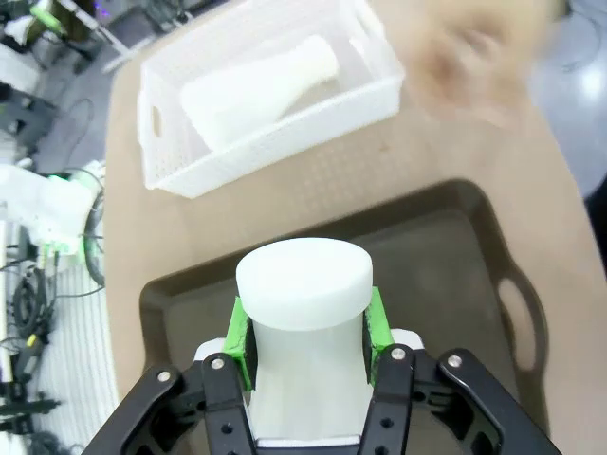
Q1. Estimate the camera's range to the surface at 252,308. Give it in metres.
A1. 0.123 metres

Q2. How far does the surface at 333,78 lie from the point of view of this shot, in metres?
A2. 0.383 metres

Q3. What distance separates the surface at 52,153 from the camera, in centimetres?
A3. 202.4 centimetres

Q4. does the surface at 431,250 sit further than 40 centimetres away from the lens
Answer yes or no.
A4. no

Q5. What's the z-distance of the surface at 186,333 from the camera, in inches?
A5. 14.5 inches

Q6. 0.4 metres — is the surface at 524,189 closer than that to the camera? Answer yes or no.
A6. yes

